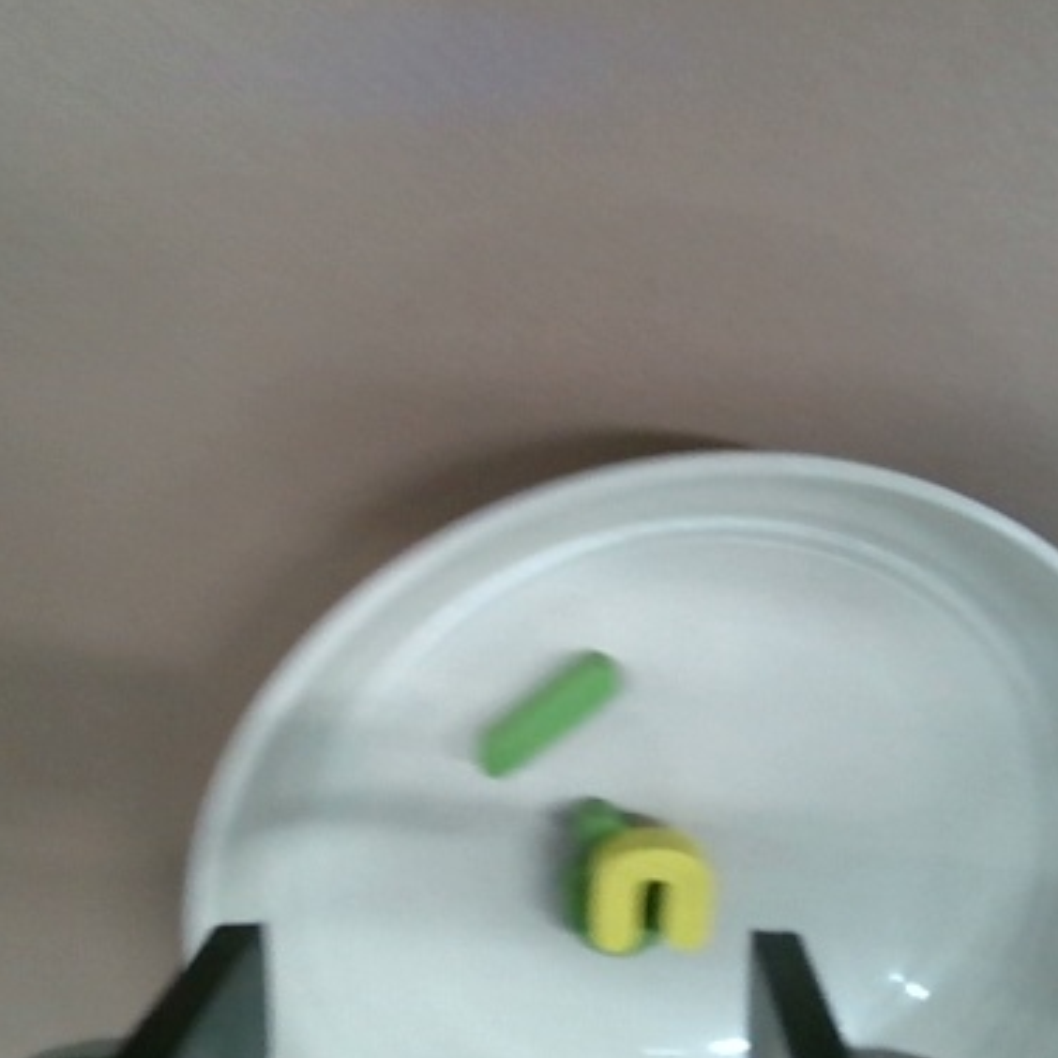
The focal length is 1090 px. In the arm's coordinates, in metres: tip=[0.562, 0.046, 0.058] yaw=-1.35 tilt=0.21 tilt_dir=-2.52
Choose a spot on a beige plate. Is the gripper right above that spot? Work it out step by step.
Beige plate: at (1031, 606)
Spot straight below the gripper: (504, 787)
Error right in the image ≈ 0.101 m
Error up in the image ≈ 0.038 m
Image right, in the arm's axes = (cos(yaw), sin(yaw)) = (cos(-1.35), sin(-1.35)) = (0.219, -0.976)
Image up, in the arm's axes = (-sin(yaw), cos(yaw)) = (0.976, 0.219)
Move = error right * image right + error up * image up = 0.101 * (0.219, -0.976) + 0.038 * (0.976, 0.219) = (0.059, -0.090) m
Target = tip + move = (0.562, 0.046) + (0.059, -0.090) = (0.621, -0.044) m
Distance to move = sqrt(0.059^2 + (-0.090)^2) = 0.108 m
Lined up (within 0.02 m)? 0.108 >= 0.02, so no
